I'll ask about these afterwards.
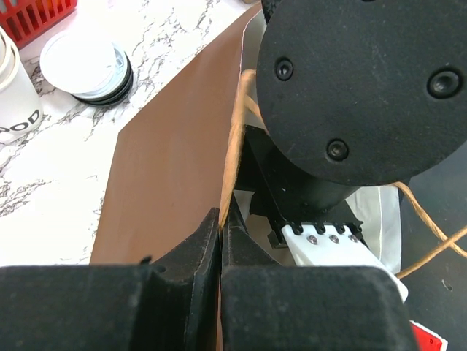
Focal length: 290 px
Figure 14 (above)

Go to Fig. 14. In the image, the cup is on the left.
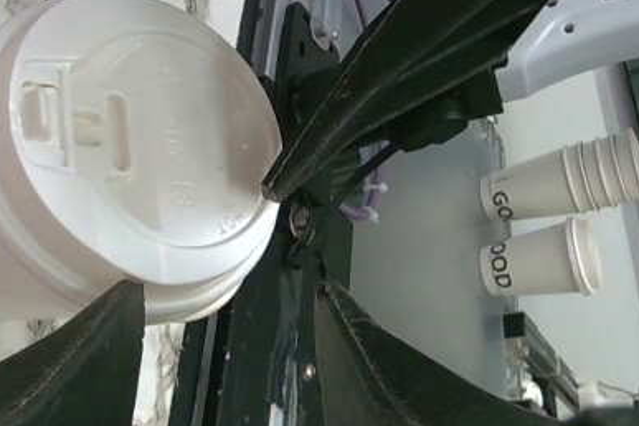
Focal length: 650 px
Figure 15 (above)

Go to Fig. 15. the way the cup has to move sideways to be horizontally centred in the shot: left.
